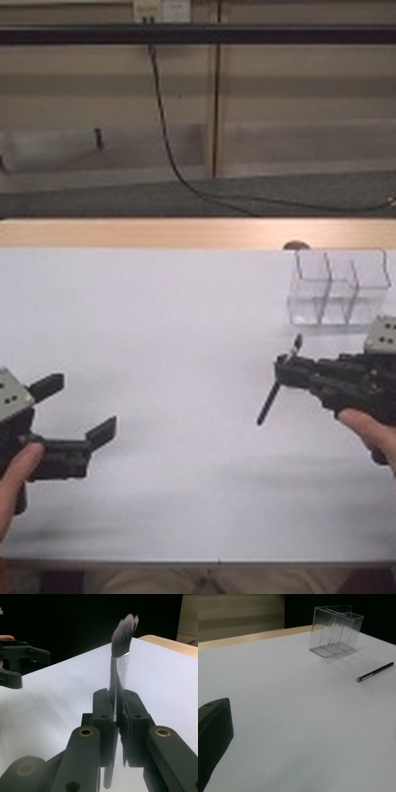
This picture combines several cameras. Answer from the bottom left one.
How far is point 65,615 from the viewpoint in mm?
866

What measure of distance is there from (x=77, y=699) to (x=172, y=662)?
0.25 meters

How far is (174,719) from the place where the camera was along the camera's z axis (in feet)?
0.97

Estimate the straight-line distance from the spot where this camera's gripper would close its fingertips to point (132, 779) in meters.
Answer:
0.16

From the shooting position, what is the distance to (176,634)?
133.6cm

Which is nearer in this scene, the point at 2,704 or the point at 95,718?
the point at 95,718

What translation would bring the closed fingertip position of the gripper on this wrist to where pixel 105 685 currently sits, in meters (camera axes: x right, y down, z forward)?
(0.006, -0.024, 0.301)

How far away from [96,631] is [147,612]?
37.1 centimetres

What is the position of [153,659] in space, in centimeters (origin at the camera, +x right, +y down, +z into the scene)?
(14.3, -8.8, 47.4)

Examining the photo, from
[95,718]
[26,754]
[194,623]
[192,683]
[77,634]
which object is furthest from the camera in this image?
[194,623]

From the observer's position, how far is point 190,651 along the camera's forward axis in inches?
20.60

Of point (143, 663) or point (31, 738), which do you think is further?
point (143, 663)

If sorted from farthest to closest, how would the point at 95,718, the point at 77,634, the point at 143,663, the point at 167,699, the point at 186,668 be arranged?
1. the point at 77,634
2. the point at 143,663
3. the point at 186,668
4. the point at 167,699
5. the point at 95,718

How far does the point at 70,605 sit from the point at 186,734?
80.6 centimetres

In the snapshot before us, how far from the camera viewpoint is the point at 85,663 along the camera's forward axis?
523 millimetres

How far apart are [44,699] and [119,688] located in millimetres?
355

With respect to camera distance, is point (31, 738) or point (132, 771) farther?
point (31, 738)

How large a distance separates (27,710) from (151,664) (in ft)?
1.03

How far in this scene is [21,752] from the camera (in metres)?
0.29

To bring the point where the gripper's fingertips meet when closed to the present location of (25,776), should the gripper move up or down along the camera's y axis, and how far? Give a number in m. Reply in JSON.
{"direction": "down", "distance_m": 0.016}

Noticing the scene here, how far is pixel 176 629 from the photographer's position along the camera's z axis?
1.32m

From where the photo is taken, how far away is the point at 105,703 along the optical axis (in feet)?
0.26

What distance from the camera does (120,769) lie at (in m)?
0.24

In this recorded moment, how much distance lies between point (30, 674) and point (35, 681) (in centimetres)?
5.8

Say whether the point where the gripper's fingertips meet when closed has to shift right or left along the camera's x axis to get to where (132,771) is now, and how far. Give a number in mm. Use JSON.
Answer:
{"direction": "right", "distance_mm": 35}

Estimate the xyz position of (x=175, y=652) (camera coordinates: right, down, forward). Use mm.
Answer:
(207, -111, 486)

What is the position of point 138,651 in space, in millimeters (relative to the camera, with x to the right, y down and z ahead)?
(116, -123, 529)
